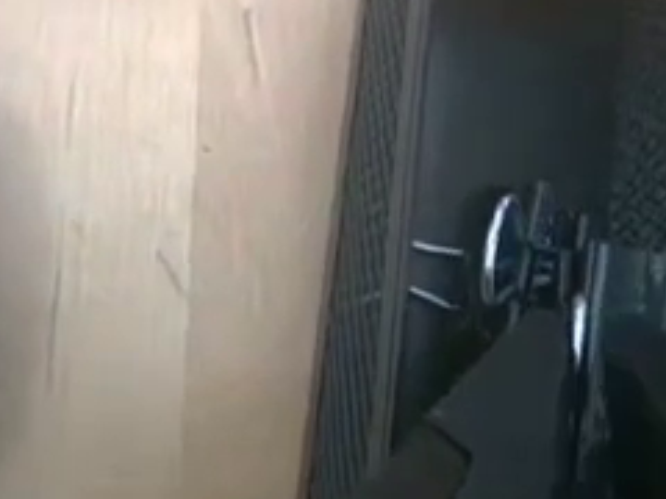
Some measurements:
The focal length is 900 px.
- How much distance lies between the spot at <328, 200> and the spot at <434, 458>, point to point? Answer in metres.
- 0.080 m
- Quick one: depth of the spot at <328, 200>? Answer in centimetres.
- 14.6 cm
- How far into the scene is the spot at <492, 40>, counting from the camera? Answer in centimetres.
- 15.2 cm
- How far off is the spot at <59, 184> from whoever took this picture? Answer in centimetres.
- 13.5 cm
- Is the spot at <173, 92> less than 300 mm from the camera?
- Yes
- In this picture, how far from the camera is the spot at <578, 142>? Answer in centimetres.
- 15.2 cm
